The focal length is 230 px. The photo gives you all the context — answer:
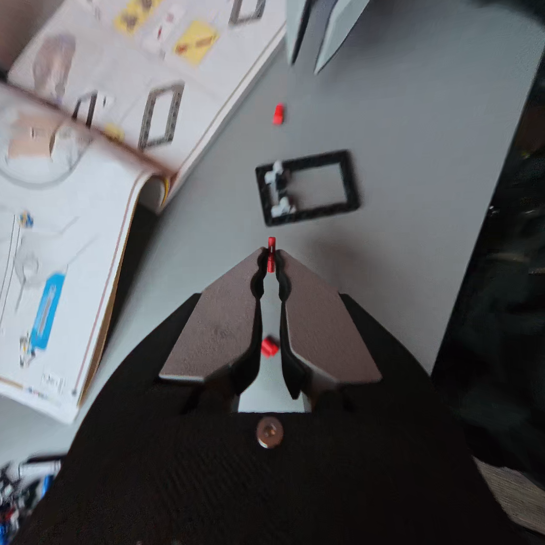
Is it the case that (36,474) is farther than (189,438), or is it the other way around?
(36,474)

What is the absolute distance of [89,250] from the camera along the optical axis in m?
0.181

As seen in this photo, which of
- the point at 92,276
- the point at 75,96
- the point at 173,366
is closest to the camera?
the point at 173,366

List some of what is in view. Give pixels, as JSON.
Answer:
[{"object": "red pin", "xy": [271, 253]}]

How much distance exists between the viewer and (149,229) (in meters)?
0.213

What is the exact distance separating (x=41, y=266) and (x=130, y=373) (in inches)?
7.69

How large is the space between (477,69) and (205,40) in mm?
265

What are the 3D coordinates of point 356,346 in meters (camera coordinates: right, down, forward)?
(0.027, 0.024, 0.074)

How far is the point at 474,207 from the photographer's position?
0.707ft

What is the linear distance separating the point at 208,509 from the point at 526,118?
57.7 centimetres

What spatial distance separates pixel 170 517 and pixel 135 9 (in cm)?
36.4

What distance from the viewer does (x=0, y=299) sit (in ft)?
0.638

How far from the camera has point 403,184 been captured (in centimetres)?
21.7

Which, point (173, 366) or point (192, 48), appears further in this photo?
point (192, 48)

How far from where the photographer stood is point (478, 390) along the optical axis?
0.189 meters

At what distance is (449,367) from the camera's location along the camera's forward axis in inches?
8.16

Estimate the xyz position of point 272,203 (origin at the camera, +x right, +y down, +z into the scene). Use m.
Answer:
(0.000, -0.065, 0.215)

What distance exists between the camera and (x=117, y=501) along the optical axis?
41 millimetres
